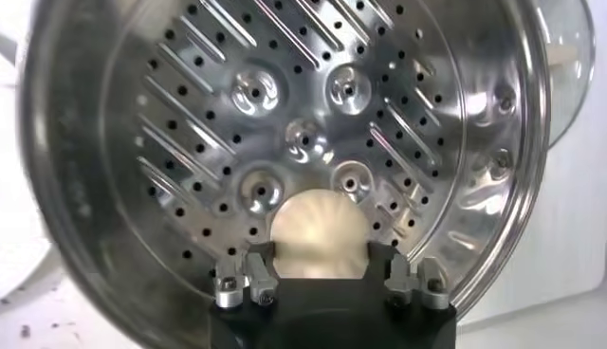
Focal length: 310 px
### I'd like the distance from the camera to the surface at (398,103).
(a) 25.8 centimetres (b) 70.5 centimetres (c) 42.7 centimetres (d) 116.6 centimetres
(a) 25.8 centimetres

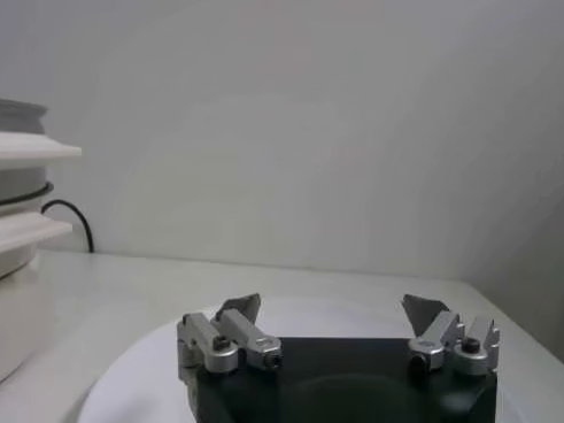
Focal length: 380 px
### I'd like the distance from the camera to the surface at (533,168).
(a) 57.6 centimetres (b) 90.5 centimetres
(a) 57.6 centimetres

